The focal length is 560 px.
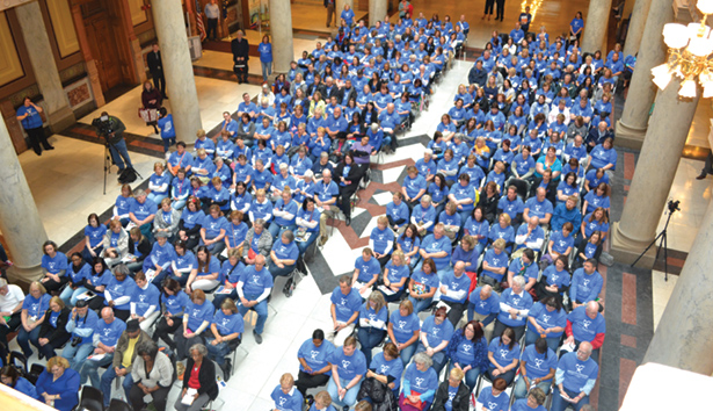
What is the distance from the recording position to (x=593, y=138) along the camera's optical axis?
12.8 meters

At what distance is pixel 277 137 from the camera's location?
1264cm

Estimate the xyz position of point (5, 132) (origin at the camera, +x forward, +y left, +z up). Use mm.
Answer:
(8977, 5586, 1152)

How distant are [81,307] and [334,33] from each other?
53.6 ft

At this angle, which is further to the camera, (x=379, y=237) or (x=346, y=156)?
(x=346, y=156)

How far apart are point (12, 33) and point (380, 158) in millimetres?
9355

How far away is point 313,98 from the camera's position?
14086 mm

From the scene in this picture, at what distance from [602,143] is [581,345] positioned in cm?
697

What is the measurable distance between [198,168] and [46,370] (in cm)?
522

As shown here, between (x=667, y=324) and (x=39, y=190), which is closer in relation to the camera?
(x=667, y=324)

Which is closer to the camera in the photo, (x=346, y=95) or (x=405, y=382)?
(x=405, y=382)

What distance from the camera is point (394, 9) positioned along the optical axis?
88.0 feet

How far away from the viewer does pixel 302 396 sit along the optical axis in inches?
275

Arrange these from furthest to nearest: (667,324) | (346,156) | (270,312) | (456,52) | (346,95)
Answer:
(456,52)
(346,95)
(346,156)
(270,312)
(667,324)

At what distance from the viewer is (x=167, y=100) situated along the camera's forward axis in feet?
56.7

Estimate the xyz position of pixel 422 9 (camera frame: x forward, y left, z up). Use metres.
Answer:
(26.91, -3.15, 9.31)

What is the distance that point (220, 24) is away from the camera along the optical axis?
22.0m

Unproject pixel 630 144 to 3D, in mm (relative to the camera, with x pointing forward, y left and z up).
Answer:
(14109, -6839, 1521)

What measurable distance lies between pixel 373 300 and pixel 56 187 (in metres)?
8.92

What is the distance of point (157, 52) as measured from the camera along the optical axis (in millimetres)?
16547

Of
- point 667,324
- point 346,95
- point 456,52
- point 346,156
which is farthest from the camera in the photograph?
point 456,52

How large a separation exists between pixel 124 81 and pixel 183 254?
11.1 metres

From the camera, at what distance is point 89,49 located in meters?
16.1
